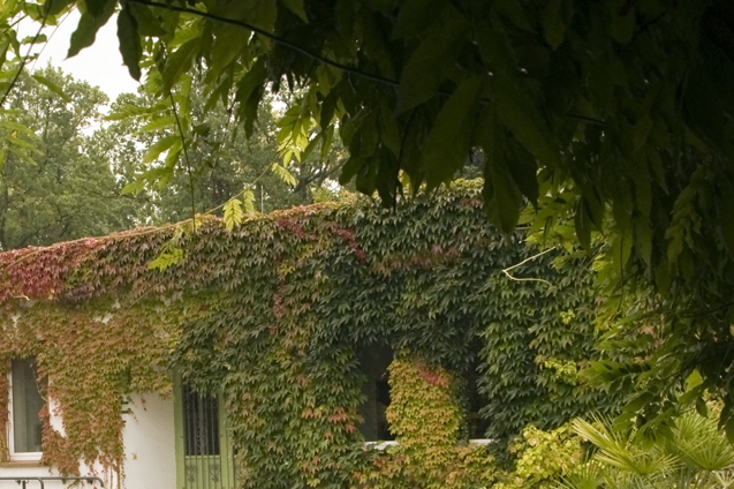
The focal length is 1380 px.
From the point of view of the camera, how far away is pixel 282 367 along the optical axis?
1841cm

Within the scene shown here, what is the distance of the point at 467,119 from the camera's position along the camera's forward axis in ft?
5.76

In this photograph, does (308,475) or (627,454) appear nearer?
(627,454)

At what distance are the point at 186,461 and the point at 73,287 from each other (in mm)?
3128

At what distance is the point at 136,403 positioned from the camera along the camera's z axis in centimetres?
2049

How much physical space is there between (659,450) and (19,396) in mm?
16233

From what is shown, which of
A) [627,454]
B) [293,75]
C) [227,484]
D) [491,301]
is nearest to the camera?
[293,75]

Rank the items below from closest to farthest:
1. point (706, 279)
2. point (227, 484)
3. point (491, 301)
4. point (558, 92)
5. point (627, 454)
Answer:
1. point (558, 92)
2. point (706, 279)
3. point (627, 454)
4. point (491, 301)
5. point (227, 484)

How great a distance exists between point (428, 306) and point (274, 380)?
8.27 ft

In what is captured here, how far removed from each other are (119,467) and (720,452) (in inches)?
556

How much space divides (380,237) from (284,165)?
1325 centimetres

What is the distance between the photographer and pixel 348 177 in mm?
2666

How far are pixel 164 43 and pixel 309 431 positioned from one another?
51.5 feet

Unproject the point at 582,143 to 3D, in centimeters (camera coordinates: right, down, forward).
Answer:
(36, -17, 245)

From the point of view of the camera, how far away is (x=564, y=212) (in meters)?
3.52

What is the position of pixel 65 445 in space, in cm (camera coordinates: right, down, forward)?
(-454, 302, 2039)

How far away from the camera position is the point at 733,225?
2.35 metres

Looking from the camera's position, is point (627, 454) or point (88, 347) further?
point (88, 347)

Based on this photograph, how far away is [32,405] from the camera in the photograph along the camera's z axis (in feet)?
70.8

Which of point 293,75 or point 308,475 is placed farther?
point 308,475

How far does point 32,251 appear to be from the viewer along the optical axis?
68.2 feet

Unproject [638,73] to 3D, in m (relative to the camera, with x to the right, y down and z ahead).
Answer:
(0.41, -0.26, 2.20)

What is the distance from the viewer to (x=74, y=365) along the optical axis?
2037 centimetres
